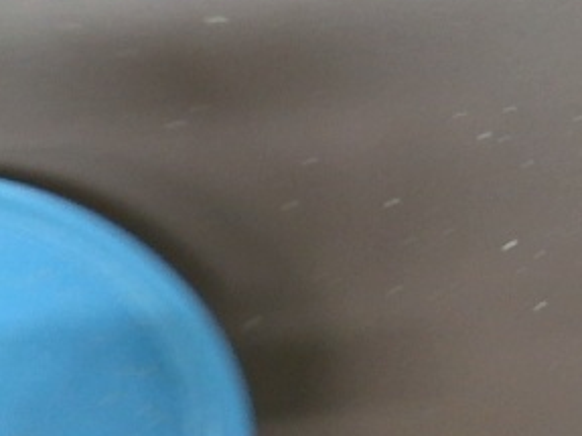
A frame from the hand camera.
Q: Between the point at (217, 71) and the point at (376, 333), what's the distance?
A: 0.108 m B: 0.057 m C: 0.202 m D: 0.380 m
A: A
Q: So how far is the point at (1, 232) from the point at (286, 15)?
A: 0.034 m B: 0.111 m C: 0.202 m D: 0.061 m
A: B
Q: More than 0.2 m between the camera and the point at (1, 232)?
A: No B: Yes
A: B
